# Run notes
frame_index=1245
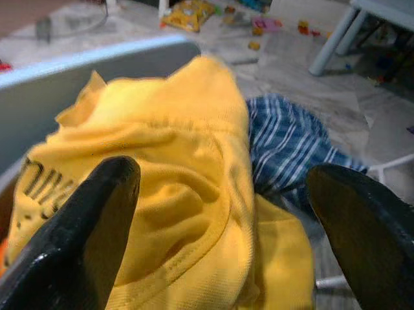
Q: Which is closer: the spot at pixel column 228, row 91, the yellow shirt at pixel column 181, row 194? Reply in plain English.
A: Comparing the spot at pixel column 228, row 91 with the yellow shirt at pixel column 181, row 194, the nearer to the camera is the yellow shirt at pixel column 181, row 194.
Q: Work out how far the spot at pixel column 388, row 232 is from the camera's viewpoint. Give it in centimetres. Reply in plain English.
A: From the lens, the spot at pixel column 388, row 232 is about 6.2 cm away.
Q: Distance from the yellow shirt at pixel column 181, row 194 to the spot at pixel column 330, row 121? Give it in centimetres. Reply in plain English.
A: The segment joining the spot at pixel column 330, row 121 and the yellow shirt at pixel column 181, row 194 has a length of 128.5 cm.
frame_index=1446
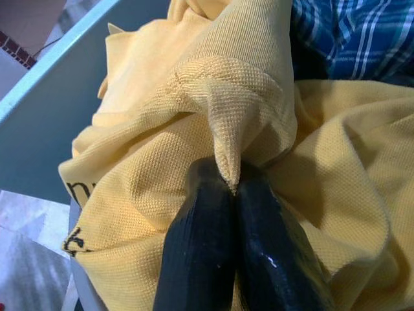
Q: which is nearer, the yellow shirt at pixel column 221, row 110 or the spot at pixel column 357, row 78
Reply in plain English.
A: Weighing the yellow shirt at pixel column 221, row 110 against the spot at pixel column 357, row 78 for camera distance, the nearer is the yellow shirt at pixel column 221, row 110.
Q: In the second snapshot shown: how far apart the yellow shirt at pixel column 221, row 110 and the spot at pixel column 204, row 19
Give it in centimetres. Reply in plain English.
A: distance from the yellow shirt at pixel column 221, row 110 to the spot at pixel column 204, row 19 is roughly 10.7 cm
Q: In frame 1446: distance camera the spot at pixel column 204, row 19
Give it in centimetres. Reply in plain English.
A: The photo places the spot at pixel column 204, row 19 at a depth of 16.0 cm.
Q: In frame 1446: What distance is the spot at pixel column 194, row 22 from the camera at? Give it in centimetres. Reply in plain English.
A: The spot at pixel column 194, row 22 appears at a camera distance of 16.3 cm.
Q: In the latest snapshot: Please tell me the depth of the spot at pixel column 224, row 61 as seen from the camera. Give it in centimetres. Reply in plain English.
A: The camera depth at the spot at pixel column 224, row 61 is 8.5 cm.
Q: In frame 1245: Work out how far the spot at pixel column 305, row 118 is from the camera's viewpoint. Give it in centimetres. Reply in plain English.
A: The range from the camera to the spot at pixel column 305, row 118 is 27.9 cm.
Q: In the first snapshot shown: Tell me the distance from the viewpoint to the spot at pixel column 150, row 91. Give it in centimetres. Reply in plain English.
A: The distance from the camera to the spot at pixel column 150, row 91 is 20.4 cm.
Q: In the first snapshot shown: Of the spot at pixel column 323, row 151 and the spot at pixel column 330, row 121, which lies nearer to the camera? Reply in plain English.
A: Measured from the camera, the closer of the spot at pixel column 323, row 151 and the spot at pixel column 330, row 121 is the spot at pixel column 323, row 151.
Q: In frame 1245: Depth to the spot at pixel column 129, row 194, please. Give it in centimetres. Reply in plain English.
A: The estimated depth of the spot at pixel column 129, row 194 from the camera is 9.0 cm.
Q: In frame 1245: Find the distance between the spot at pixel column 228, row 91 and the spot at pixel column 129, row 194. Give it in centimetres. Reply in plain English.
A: The estimated distance from the spot at pixel column 129, row 194 to the spot at pixel column 228, row 91 is 12.4 cm.
